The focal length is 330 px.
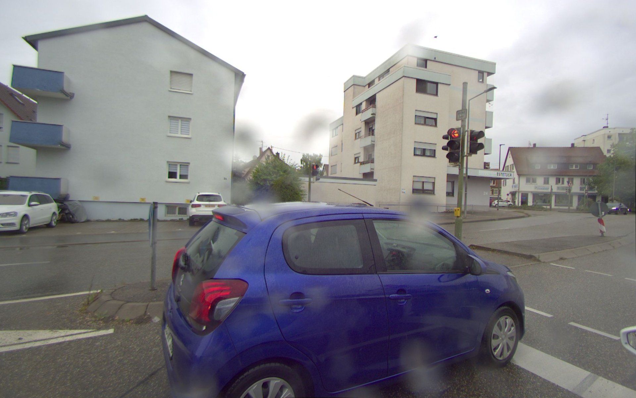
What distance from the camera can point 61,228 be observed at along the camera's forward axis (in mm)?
12537

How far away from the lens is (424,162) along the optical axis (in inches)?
1186

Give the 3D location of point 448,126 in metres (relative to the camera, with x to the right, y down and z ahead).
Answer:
(3.05, -1.71, 7.81)

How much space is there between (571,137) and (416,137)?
71841 millimetres

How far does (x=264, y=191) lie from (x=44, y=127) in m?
11.5

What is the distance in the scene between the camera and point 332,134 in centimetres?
5041

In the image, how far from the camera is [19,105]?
32217 mm

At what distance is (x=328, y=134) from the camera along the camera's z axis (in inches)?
2049

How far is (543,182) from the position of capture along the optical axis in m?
67.0

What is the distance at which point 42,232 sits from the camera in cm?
1117

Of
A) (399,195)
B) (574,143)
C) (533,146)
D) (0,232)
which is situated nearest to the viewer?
(0,232)

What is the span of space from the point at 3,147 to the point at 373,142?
34.5m

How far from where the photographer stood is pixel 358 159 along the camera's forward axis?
3687cm

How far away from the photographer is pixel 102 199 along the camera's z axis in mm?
18517

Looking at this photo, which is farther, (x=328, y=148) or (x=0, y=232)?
(x=328, y=148)

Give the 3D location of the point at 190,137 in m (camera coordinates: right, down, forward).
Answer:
(-7.92, -3.73, 19.95)

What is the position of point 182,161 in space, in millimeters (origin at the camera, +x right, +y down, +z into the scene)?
(-8423, -2378, 19943)

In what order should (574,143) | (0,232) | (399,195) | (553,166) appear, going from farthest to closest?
(574,143), (553,166), (399,195), (0,232)

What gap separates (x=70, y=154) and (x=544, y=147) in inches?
3245

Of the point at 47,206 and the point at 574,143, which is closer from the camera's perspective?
the point at 47,206

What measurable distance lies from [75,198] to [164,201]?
14.2 feet

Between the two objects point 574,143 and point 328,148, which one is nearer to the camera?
point 328,148

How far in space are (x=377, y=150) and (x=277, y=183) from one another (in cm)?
1859
